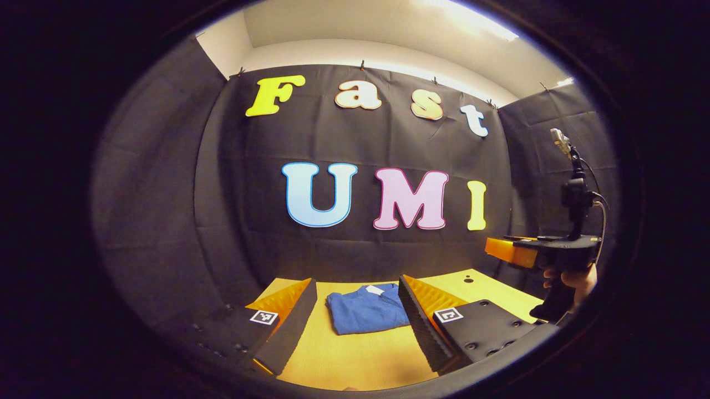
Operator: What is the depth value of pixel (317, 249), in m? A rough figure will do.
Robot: That's 0.71 m.
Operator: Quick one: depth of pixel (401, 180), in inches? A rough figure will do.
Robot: Roughly 30 in from the viewpoint.
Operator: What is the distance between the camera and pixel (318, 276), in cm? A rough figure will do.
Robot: Close to 72 cm.
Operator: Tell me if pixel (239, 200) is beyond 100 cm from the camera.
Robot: no
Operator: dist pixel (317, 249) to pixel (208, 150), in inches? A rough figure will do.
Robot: Close to 28 in.
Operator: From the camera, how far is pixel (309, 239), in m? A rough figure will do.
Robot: Estimated at 0.70 m.
